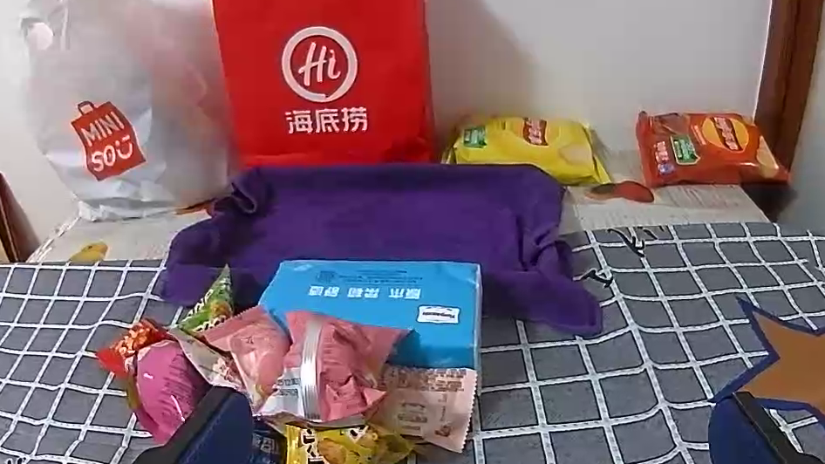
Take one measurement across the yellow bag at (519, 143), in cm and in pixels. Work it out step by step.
Actual size ≈ 16.4 cm
Edges: (457, 132), (596, 158)
Size in the image = √((596 − 457)² + (158 − 132)²) = 141 px
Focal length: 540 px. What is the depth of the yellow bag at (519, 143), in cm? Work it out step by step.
Distance from the camera = focal length × actual size / size in the image = 540 × 16.4 / 141 = 62.8 cm
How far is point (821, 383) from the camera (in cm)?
33.6
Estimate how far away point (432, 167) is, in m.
0.576
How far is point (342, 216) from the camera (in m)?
0.548
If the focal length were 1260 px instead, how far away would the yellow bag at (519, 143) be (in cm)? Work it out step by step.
Distance from the camera = focal length × actual size / size in the image = 1260 × 16.4 / 141 = 146.6 cm
